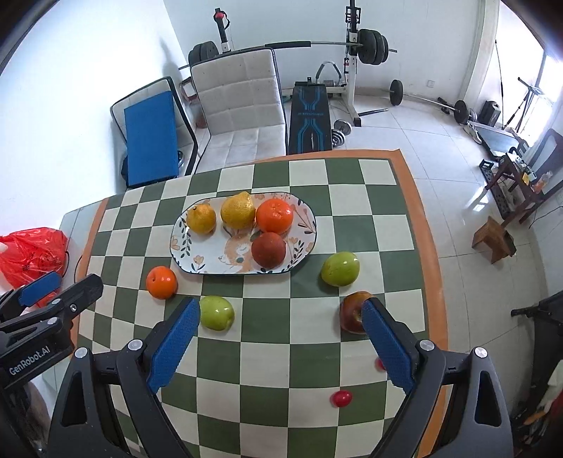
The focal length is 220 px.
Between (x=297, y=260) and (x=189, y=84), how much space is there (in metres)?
1.92

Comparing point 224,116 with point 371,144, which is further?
point 371,144

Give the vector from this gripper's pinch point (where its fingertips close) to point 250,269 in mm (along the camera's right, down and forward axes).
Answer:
(-48, 13, 219)

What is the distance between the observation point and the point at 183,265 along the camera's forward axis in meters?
0.36

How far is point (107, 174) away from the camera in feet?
2.70

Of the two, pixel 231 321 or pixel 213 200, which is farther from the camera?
pixel 213 200

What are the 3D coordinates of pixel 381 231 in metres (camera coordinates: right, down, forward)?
(0.188, -0.013, 0.368)

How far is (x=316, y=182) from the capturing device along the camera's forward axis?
1.415 ft

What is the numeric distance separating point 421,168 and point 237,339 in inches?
63.31

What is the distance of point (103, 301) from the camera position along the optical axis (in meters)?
0.38

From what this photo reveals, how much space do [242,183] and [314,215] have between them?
6.77 inches

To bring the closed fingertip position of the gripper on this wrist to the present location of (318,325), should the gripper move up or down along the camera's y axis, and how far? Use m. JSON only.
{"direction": "down", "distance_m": 0.099}

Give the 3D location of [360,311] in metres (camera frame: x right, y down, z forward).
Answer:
(0.109, 0.098, 0.269)

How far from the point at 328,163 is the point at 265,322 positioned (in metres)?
0.35

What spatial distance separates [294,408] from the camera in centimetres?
26.2

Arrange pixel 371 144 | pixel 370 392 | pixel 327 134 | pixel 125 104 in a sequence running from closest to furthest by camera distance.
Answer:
1. pixel 370 392
2. pixel 125 104
3. pixel 327 134
4. pixel 371 144

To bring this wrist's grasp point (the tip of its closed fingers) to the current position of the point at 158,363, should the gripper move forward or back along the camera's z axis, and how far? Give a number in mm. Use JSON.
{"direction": "back", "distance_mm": 66}

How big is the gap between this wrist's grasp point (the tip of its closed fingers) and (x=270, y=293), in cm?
22.6

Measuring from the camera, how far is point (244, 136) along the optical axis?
0.98 m

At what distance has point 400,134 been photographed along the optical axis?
1.46 metres

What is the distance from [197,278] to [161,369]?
328 millimetres

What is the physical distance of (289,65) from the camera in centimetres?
150.3

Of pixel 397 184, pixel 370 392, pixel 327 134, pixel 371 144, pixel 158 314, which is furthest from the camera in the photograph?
pixel 371 144

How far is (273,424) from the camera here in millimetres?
252

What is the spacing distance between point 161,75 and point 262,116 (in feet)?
3.47

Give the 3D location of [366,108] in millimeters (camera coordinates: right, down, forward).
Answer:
(809, -1216, 1643)
